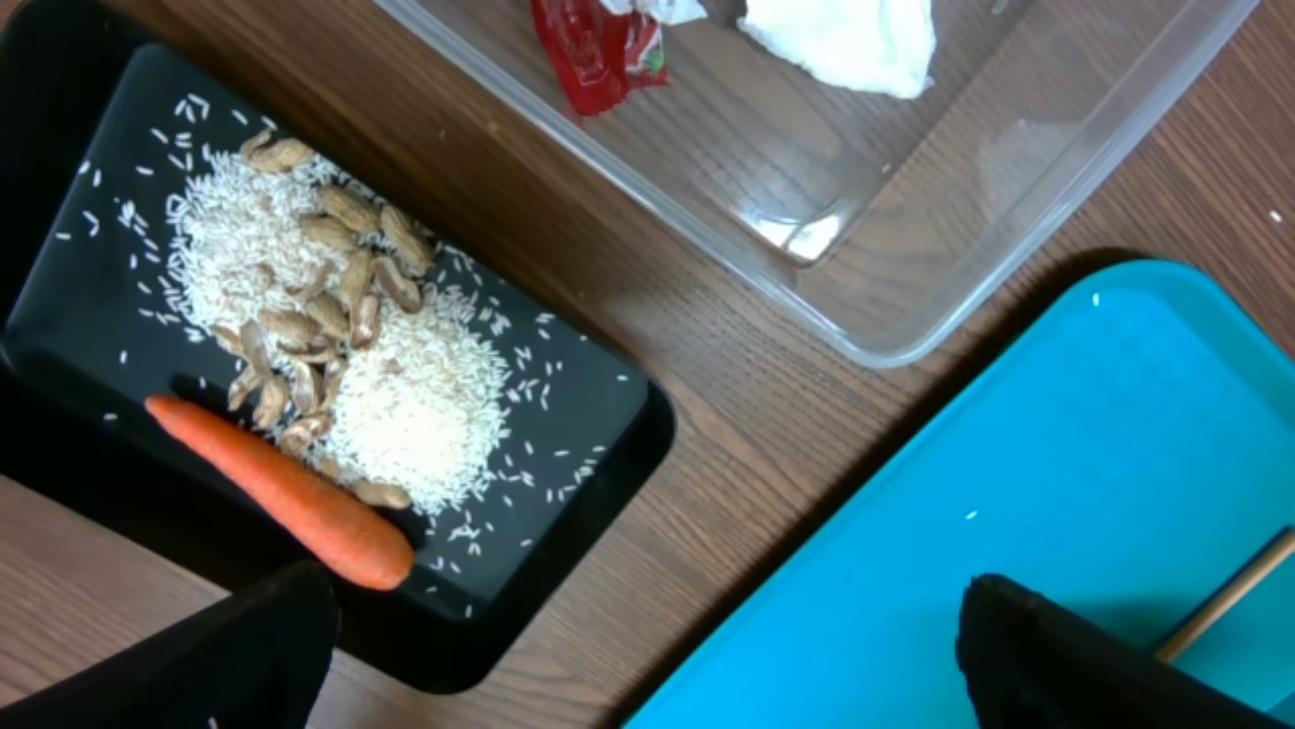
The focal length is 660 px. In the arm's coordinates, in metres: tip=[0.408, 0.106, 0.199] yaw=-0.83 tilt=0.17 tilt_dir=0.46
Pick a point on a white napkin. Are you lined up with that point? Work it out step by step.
White napkin: pixel (860, 41)
Spot straight below the gripper: (626, 307)
Offset right in the image ≈ 0.089 m
Offset up in the image ≈ 0.107 m
Image right, in the arm's axes = (cos(yaw), sin(yaw)) = (cos(-0.83), sin(-0.83)) = (0.675, -0.738)
Image up, in the arm's axes = (-sin(yaw), cos(yaw)) = (0.738, 0.675)
Move = offset right × image right + offset up × image up = 0.089 × (0.675, -0.738) + 0.107 × (0.738, 0.675) = (0.139, 0.007) m
Goal = tip + move = (0.408, 0.106) + (0.139, 0.007) = (0.547, 0.113) m
Length of the move = √(0.139² + 0.007²) = 0.139 m
Lined up (within 0.02 m)? 0.139 ≥ 0.02, so no
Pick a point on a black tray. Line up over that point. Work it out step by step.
Black tray: pixel (96, 82)
Spot straight below the gripper: (626, 307)
Offset right in the image ≈ -0.204 m
Offset up in the image ≈ 0.090 m
Image right, in the arm's axes = (cos(yaw), sin(yaw)) = (cos(-0.83), sin(-0.83)) = (0.675, -0.738)
Image up, in the arm's axes = (-sin(yaw), cos(yaw)) = (0.738, 0.675)
Move = offset right × image right + offset up × image up = -0.204 × (0.675, -0.738) + 0.090 × (0.738, 0.675) = (-0.071, 0.211) m
Goal = tip + move = (0.408, 0.106) + (-0.071, 0.211) = (0.337, 0.317) m
Length of the move = √((-0.071)² + 0.211²) = 0.223 m
Lined up already (within 0.02 m)? 0.223 ≥ 0.02, so no
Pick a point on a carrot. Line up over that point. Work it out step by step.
Carrot: pixel (357, 543)
Spot straight below the gripper: (626, 307)
Offset right in the image ≈ -0.122 m
Offset up in the image ≈ -0.104 m
Image right, in the arm's axes = (cos(yaw), sin(yaw)) = (cos(-0.83), sin(-0.83)) = (0.675, -0.738)
Image up, in the arm's axes = (-sin(yaw), cos(yaw)) = (0.738, 0.675)
Move = offset right × image right + offset up × image up = -0.122 × (0.675, -0.738) + (-0.104) × (0.738, 0.675) = (-0.159, 0.020) m
Goal = tip + move = (0.408, 0.106) + (-0.159, 0.020) = (0.249, 0.126) m
Length of the move = √((-0.159)² + 0.020²) = 0.160 m
Lined up already (within 0.02 m)? 0.160 ≥ 0.02, so no
